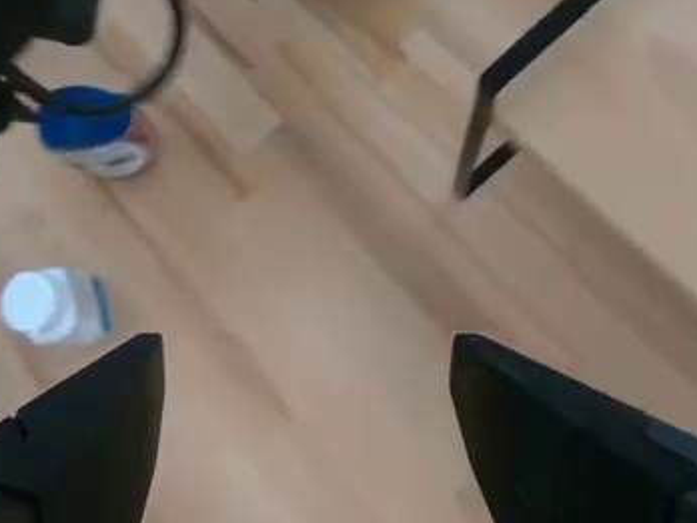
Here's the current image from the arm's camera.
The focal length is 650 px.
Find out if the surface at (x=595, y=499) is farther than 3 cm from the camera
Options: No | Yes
Yes
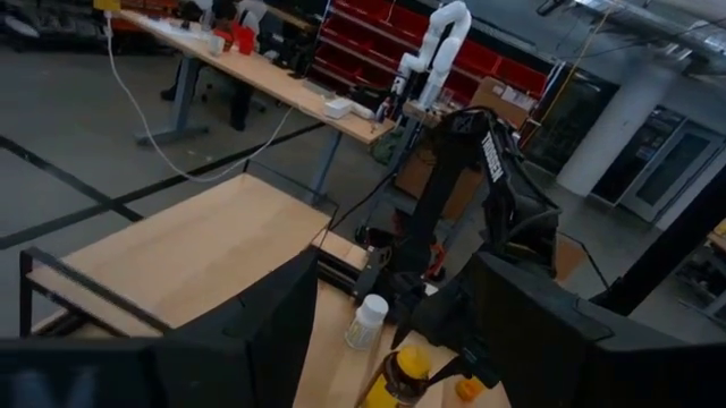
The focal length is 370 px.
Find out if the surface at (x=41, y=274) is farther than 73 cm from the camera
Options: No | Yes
No
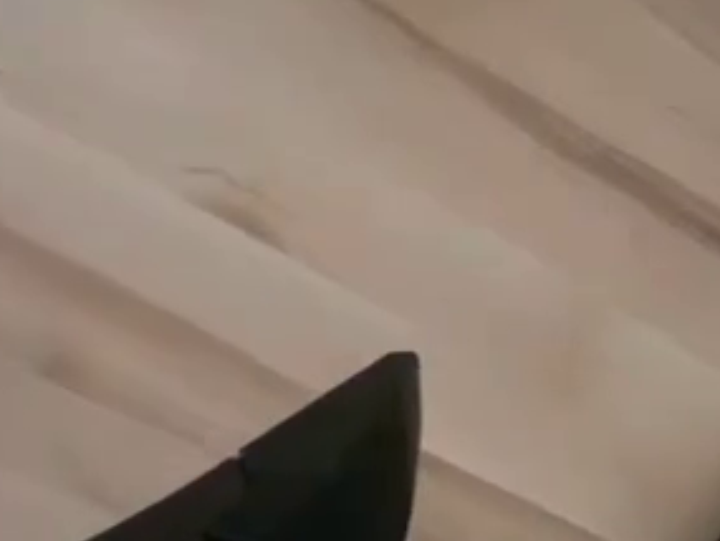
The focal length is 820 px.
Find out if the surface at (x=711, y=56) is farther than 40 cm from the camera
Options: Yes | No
No
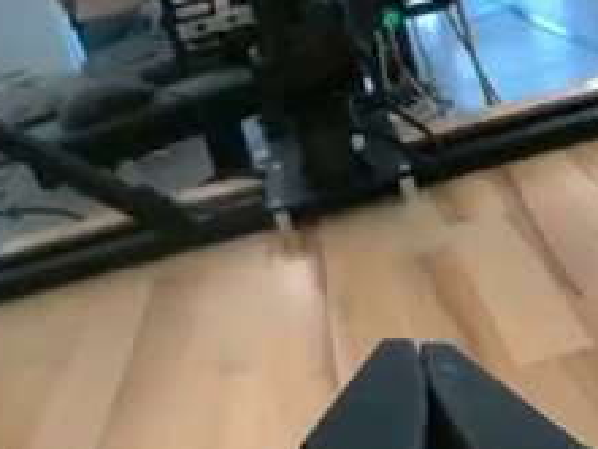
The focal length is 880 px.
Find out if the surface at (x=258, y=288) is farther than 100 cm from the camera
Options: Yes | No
No
